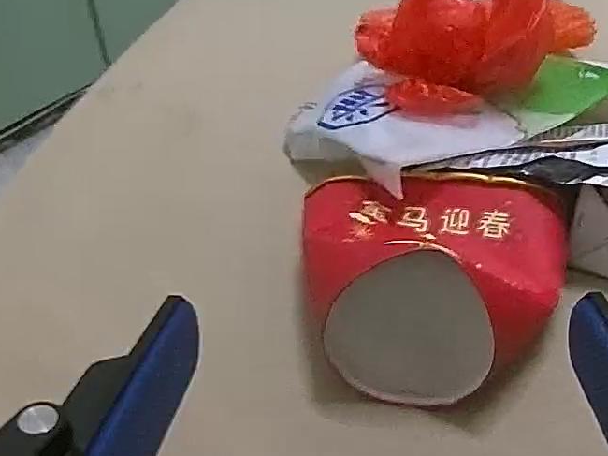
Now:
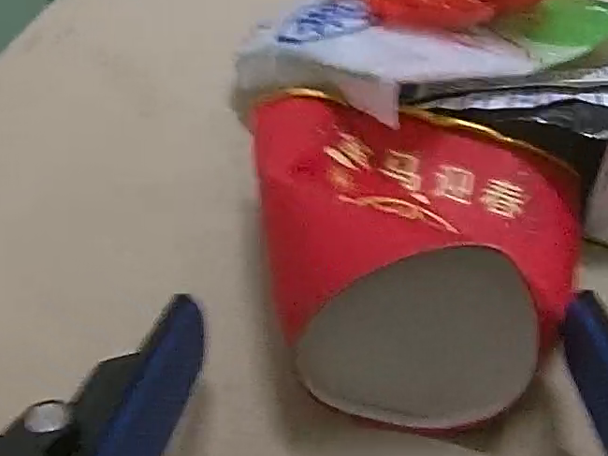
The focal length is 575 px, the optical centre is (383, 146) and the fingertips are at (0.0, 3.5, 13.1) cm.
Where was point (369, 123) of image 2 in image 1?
[385, 191]
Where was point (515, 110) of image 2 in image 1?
[506, 168]
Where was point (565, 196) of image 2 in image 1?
[549, 229]
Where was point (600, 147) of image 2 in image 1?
[575, 191]
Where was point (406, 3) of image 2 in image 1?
[414, 96]
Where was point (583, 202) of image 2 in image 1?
[565, 234]
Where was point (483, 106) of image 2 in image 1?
[481, 165]
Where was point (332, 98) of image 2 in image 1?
[357, 177]
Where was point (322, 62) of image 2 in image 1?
[351, 146]
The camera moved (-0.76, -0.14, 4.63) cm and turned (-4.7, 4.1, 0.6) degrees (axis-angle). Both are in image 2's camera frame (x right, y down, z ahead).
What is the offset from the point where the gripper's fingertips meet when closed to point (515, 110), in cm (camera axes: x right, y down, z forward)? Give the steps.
In image 1: (506, 168)
Lens distortion: small
With the camera's turn undone = (506, 168) rotated by (4.7, -4.1, -0.6) degrees = (464, 120)
Disparity in x = 464 − 515 = -51 px
Pixels from centre = 464 − 383 = 81 px
Depth = (focal length × move right − pixels from centre × move ahead) ÷ disparity = (575 × (-0.76) − 81 × 4.63) ÷ (-51) = (-437 − 375.03) ÷ (-51) = -812.03 ÷ (-51) = 15.9 cm
Right of the camera = (x − centre x) × depth ÷ focal length = (515 − 383) × 15.9 ÷ 575 = 3.7 cm
Down from the camera = (y − centre y) × depth ÷ focal length = (110 − 146) × 15.9 ÷ 575 = -1.0 cm
Offset = (right, down, depth) − fingertips = (3.7, -1.0, 15.9) − (0.0, 3.5, 13.1) = (3.7, -4.5, 2.8) cm
Between the fingers? no
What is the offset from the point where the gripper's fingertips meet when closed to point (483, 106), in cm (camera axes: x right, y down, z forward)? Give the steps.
In image 1: (481, 165)
Lens distortion: small
With the camera's turn undone = (481, 165) rotated by (4.7, -4.1, -0.6) degrees = (439, 117)
Disparity in x = 439 − 483 = -44 px
Pixels from centre = 439 − 383 = 56 px
Depth = (focal length × move right − pixels from centre × move ahead) ÷ disparity = (575 × (-0.76) − 56 × 4.63) ÷ (-44) = (-437 − 259.28) ÷ (-44) = -696.28 ÷ (-44) = 15.8 cm
Right of the camera = (x − centre x) × depth ÷ focal length = (483 − 383) × 15.8 ÷ 575 = 2.7 cm
Down from the camera = (y − centre y) × depth ÷ focal length = (106 − 146) × 15.8 ÷ 575 = -1.1 cm
Offset = (right, down, depth) − fingertips = (2.7, -1.1, 15.8) − (0.0, 3.5, 13.1) = (2.7, -4.6, 2.7) cm
Between the fingers? no
